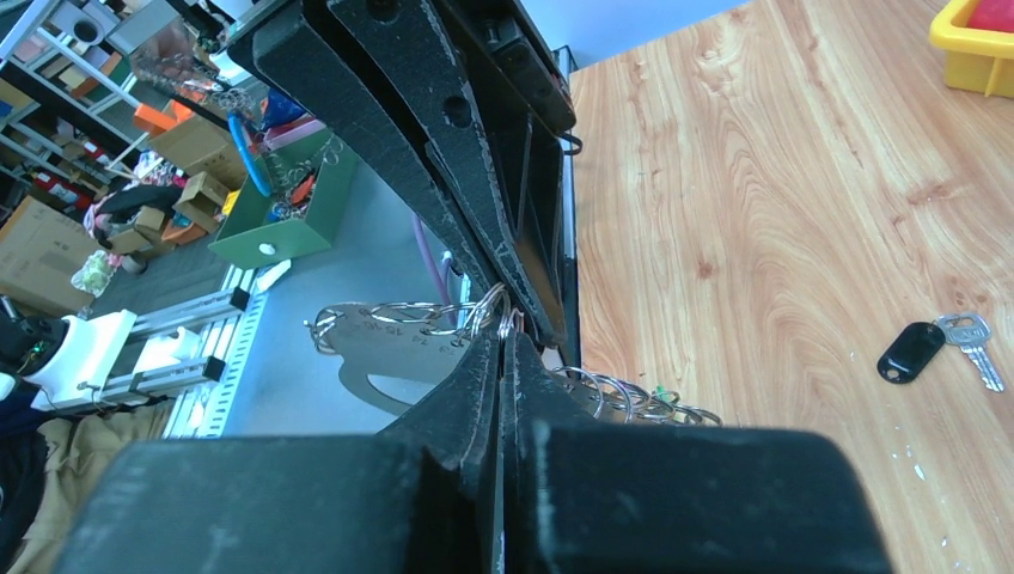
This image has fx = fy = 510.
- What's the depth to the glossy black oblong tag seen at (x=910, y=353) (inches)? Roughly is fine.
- I'd estimate 13 inches.
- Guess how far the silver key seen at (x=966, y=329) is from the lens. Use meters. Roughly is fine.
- It's 0.33 meters away.
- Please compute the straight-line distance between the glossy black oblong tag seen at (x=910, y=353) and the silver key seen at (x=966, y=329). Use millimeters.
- That's roughly 37 millimeters.
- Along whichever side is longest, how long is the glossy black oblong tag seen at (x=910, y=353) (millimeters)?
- That's around 48 millimeters.
